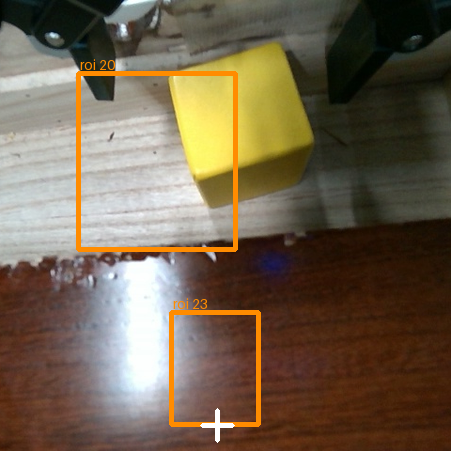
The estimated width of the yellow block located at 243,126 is 4.8 cm.
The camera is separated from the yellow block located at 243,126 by 13.9 cm.
